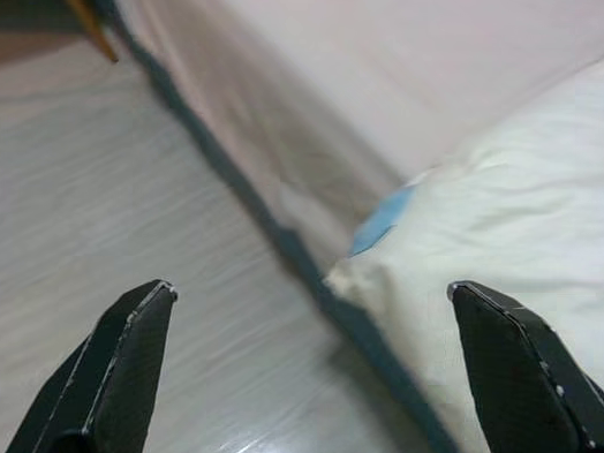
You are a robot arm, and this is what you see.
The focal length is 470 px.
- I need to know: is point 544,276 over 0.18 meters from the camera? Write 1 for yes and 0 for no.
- 1
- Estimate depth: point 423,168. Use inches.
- Approx. 16.9 inches
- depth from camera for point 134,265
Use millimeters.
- Approx. 851 millimeters
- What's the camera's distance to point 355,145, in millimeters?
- Approx. 482 millimeters
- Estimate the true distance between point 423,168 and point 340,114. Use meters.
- Approx. 0.111 meters
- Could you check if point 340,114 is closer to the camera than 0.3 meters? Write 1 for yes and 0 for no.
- 0
